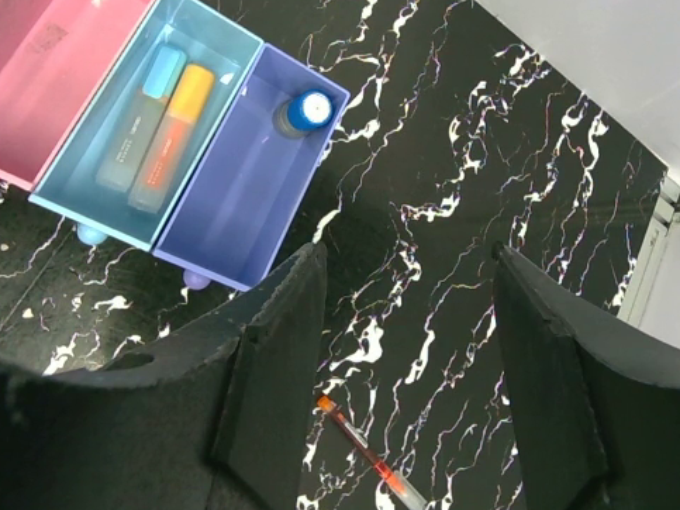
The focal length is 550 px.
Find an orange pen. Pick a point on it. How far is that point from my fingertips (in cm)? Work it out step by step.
Where the fingertips would meet: pixel (405, 257), depth ≈ 14.9 cm
Orange pen: pixel (192, 93), depth ≈ 42.1 cm
Ahead = object depth - fingertip depth = 42.1 - 14.9 = 27.2 cm
Right of the fingertips ≈ -16.7 cm
Down from the fingertips ≈ -8.9 cm
Total distance = sqrt(ahead^2 + right^2 + down^2) = sqrt(27.2^2 + (-16.7)^2 + (-8.9)^2) = 33.1 cm
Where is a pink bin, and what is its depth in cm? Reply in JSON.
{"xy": [35, 55], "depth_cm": 39.4}
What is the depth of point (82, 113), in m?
0.34
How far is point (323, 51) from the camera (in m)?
0.49
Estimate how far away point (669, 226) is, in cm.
71.0
